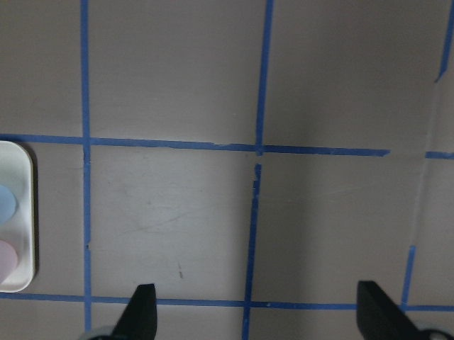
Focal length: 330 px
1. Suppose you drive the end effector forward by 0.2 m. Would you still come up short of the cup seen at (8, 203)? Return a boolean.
true
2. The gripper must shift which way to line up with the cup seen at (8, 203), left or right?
left
